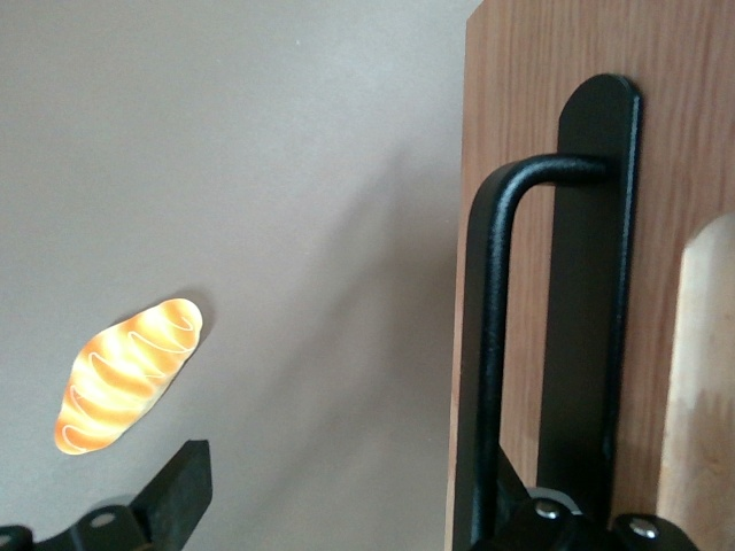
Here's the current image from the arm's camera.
Please report the distance between the lens and the roll seen at [128, 372]. I need it in cm. Answer: 31 cm
How far from the camera would you say the long black bar handle seen at [497, 343] is (cm)? Answer: 11 cm
Point [664, 533] nearer to the lens than point [45, 47]? (Y/N) Answer: Y
